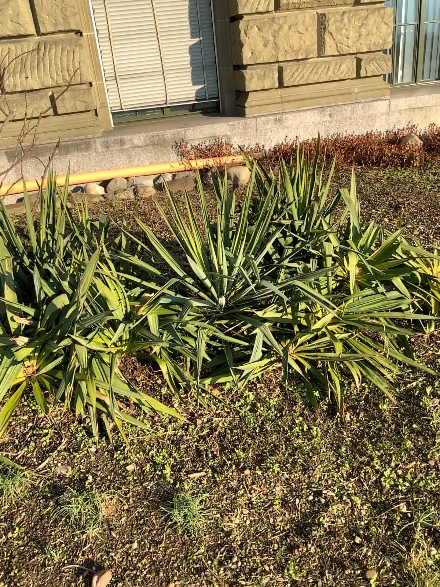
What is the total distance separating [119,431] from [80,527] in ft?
1.38

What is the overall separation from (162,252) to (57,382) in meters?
0.71

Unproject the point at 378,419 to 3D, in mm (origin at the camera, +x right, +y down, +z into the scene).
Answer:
(647, 538, 1977)

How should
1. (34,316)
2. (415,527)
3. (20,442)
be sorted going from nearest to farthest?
(415,527)
(20,442)
(34,316)

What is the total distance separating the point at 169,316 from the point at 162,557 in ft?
3.19

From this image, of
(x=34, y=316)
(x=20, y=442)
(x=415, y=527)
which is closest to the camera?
(x=415, y=527)

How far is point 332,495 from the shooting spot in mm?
1678

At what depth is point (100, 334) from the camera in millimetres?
2025

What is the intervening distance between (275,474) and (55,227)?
4.67 feet

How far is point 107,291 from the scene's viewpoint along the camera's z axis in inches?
80.3

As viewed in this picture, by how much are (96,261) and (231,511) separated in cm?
112

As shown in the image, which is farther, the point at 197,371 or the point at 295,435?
the point at 197,371

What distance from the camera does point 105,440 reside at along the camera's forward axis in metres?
1.91

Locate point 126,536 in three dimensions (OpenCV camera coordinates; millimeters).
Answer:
(-297, 796, 1552)

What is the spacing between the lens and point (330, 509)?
1.63 metres

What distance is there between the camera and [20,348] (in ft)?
6.57

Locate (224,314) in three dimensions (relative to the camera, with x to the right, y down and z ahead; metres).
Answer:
(0.03, 0.13, 2.35)

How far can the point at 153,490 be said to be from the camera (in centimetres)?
171

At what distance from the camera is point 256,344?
210 cm

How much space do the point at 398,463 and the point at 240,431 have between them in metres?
0.60

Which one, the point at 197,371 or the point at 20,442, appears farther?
the point at 197,371

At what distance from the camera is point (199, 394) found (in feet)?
6.99

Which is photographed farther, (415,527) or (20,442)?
(20,442)
